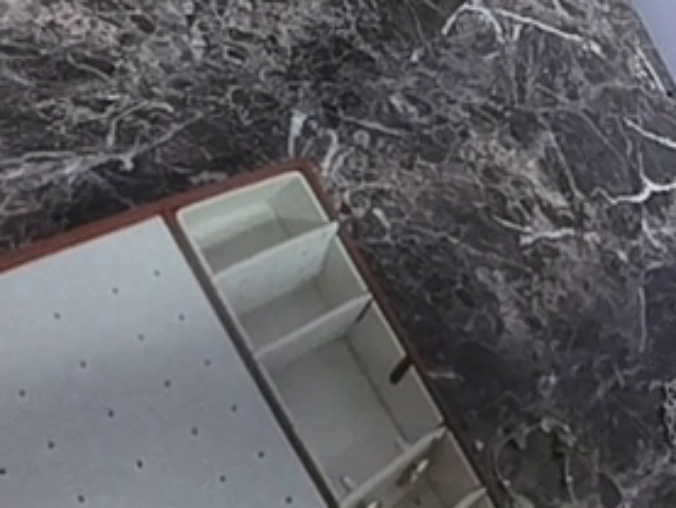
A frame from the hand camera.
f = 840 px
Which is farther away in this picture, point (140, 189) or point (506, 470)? Point (506, 470).
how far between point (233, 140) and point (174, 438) 12.6 centimetres.
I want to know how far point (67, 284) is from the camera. 21.2 centimetres.
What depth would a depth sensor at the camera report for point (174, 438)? 21.1 centimetres.
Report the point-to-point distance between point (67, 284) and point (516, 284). 21.2 centimetres.
